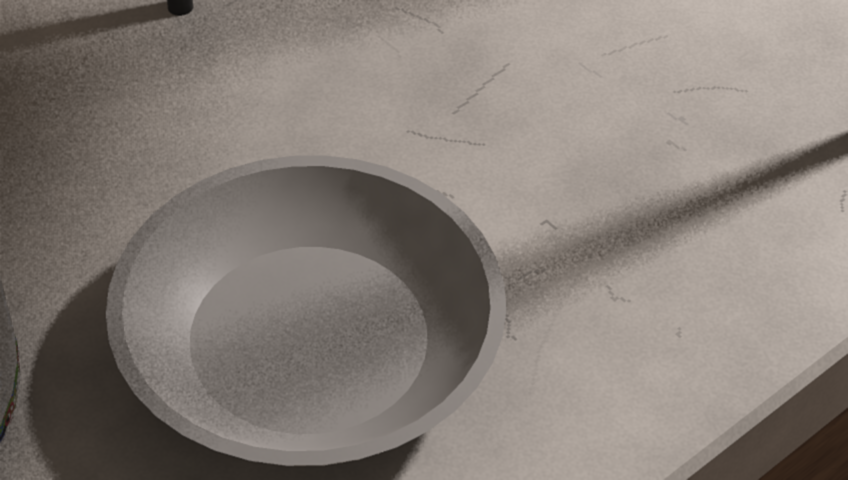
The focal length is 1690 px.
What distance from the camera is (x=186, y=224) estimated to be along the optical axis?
336 millimetres

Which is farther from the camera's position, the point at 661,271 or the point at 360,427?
the point at 661,271

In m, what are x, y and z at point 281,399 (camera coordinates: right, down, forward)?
(-0.027, 0.030, 0.319)

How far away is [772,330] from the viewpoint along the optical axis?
1.109 ft

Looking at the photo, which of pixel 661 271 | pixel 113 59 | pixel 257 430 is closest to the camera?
pixel 257 430

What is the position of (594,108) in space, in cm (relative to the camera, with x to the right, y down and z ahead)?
(3.8, -2.9, 37.8)

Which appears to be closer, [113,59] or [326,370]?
[326,370]

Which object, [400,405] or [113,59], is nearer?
[400,405]

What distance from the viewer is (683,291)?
13.54 inches

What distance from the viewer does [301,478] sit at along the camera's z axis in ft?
1.024

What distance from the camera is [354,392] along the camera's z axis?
320mm

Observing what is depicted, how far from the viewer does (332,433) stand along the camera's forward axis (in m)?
0.313

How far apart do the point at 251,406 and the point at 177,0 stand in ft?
0.383

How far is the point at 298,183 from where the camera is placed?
344 millimetres

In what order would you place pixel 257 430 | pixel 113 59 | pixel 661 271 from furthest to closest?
1. pixel 113 59
2. pixel 661 271
3. pixel 257 430

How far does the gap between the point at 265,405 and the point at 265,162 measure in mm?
53

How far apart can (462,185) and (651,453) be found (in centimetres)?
7.6

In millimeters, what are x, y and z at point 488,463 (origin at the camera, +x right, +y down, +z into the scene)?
(12, 42, 315)

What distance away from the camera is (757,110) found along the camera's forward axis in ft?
1.245

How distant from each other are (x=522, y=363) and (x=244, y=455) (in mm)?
63

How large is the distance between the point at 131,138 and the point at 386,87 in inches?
2.28

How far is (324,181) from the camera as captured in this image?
13.54 inches

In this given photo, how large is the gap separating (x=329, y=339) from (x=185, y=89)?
0.081m
